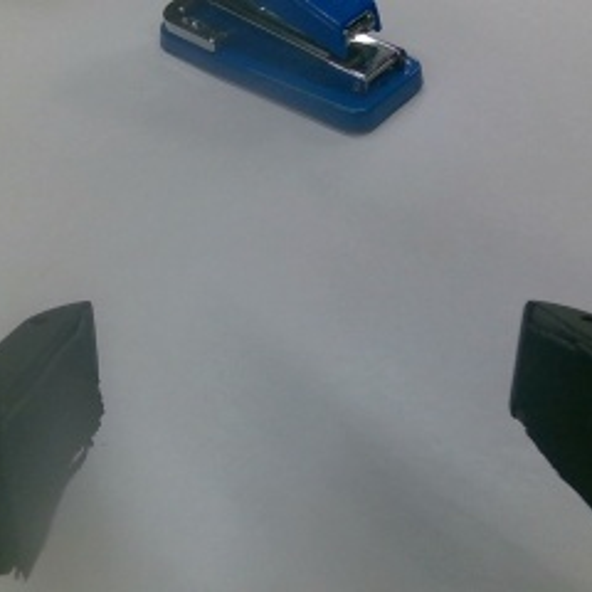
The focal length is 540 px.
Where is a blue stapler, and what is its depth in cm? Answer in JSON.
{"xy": [294, 48], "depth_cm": 22.7}
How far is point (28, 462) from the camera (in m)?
0.069
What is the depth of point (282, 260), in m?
0.188
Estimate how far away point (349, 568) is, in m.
0.130
